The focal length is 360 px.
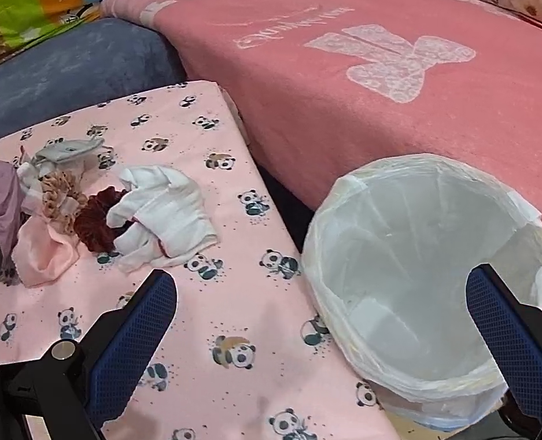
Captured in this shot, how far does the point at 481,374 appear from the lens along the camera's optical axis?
224 millimetres

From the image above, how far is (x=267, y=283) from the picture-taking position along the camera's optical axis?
0.31 meters

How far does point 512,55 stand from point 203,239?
61.5cm

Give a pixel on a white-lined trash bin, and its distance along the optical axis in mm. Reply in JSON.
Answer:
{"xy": [431, 278], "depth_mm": 463}

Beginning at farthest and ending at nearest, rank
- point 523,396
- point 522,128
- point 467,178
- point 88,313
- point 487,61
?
point 487,61 → point 522,128 → point 467,178 → point 88,313 → point 523,396

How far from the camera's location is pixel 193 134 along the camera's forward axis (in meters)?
0.46

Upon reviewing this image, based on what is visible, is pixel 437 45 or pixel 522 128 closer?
pixel 522 128

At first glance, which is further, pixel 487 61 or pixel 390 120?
pixel 487 61

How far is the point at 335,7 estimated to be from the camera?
65.8 cm

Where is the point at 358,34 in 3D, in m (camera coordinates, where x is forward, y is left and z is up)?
(0.549, -0.145, 0.319)

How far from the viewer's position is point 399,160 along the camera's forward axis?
0.36 m

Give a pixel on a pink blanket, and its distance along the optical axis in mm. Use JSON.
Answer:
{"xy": [437, 87], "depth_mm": 432}

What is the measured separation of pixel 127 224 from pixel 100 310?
8.7cm

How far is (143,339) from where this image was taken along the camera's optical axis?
97 mm

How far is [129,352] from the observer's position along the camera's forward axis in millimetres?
88

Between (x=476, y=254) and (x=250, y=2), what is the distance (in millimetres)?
683

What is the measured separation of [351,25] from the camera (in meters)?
0.58

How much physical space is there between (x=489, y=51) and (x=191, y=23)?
1.921 ft

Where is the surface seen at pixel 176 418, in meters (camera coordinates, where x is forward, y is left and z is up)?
(0.239, 0.076, -0.153)
